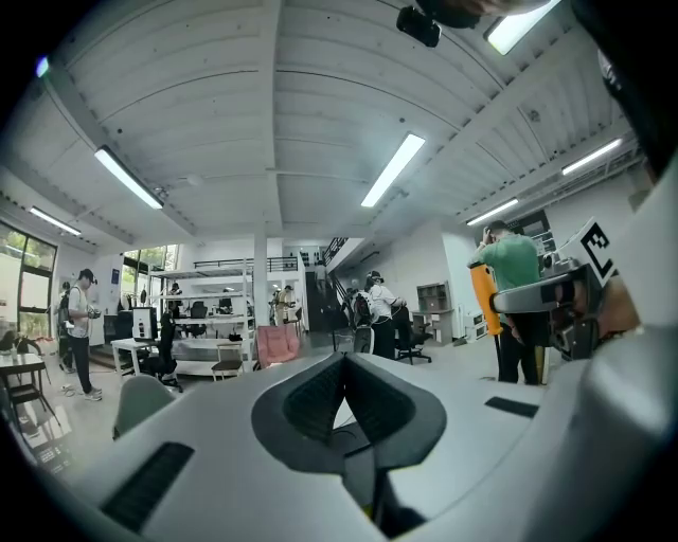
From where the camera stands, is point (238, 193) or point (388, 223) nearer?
point (238, 193)

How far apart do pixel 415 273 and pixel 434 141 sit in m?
3.10

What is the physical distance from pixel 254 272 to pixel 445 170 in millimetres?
3699

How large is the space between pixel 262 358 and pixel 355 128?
10.984 ft

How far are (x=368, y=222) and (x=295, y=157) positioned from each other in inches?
89.68

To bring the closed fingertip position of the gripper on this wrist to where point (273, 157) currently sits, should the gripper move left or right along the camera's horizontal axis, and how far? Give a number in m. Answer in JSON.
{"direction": "left", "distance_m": 0.740}

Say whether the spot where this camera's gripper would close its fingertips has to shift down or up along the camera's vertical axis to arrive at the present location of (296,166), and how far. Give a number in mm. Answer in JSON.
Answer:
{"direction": "up", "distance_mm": 1429}

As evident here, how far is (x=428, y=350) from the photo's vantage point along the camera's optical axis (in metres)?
2.83

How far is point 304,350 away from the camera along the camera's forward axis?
336.8cm

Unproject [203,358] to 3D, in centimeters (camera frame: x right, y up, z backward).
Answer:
(-307.8, -188.6, -262.4)

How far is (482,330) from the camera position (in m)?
2.77

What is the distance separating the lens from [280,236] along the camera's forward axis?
3.13 metres

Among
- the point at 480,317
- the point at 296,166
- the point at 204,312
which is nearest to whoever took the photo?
the point at 296,166

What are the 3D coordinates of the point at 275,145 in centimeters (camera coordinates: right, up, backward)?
(-75.8, 143.4, -144.2)

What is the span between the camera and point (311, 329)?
15.548 ft

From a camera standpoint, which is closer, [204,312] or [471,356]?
[471,356]

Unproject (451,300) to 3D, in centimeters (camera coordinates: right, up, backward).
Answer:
(239.1, -60.1, -314.1)

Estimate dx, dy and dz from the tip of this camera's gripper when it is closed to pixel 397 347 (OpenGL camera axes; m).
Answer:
(0.946, -1.269, -2.495)

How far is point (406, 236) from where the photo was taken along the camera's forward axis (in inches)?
164.14

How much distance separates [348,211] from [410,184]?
1.27m

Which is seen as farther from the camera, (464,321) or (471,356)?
(464,321)

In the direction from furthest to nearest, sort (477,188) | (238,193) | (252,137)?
(477,188) → (238,193) → (252,137)

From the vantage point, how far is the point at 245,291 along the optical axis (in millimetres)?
2252

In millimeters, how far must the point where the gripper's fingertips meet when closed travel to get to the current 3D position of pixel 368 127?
2045

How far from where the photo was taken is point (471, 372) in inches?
66.64

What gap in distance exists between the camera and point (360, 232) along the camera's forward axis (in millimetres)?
3631

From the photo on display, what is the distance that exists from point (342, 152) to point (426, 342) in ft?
13.04
